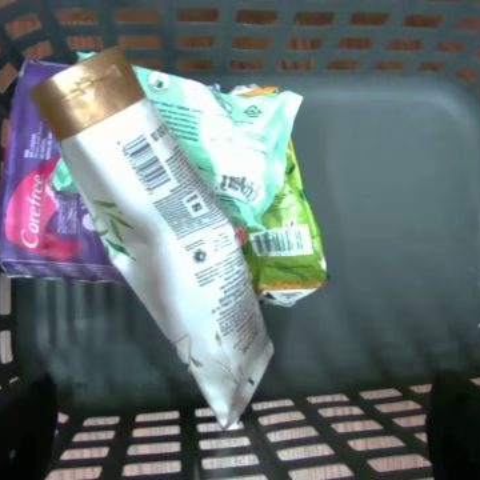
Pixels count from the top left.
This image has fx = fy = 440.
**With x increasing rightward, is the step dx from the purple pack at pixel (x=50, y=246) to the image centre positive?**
yes

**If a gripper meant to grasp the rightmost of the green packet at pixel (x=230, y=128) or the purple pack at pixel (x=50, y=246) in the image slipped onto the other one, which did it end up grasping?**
the purple pack

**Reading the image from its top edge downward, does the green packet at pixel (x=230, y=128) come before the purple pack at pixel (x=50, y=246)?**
yes

